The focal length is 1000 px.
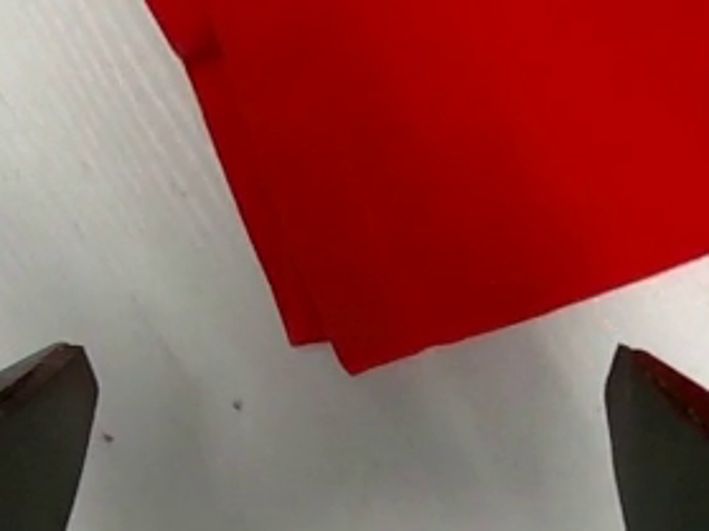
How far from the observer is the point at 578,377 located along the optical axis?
0.223 m

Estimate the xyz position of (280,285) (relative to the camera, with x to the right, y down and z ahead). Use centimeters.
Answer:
(-1.6, 0.5, 22.6)

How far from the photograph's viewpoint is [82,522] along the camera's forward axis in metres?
0.251

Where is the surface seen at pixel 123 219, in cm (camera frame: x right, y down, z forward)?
(-5.4, -1.1, 23.3)

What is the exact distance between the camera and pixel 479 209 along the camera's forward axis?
0.701 feet

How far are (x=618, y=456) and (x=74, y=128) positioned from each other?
148mm

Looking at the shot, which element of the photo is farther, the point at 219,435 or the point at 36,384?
the point at 219,435

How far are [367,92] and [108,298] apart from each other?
3.15 inches

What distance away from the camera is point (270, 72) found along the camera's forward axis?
0.212 m

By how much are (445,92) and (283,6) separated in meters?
0.039

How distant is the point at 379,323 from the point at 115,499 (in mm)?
83

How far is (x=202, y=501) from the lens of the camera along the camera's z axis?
9.63 inches

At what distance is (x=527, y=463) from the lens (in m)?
0.229

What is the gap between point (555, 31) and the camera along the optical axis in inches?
8.03

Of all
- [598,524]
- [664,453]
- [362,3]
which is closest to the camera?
[664,453]

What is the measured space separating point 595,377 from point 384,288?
5.2cm

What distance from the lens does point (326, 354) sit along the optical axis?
232mm

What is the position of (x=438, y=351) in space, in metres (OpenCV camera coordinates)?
(0.019, 0.020, 0.227)

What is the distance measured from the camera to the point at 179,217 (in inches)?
9.10

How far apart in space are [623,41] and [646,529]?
112 millimetres

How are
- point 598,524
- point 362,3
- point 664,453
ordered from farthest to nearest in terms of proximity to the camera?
point 598,524 > point 362,3 > point 664,453

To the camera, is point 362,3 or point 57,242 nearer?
point 362,3

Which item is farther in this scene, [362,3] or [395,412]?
[395,412]
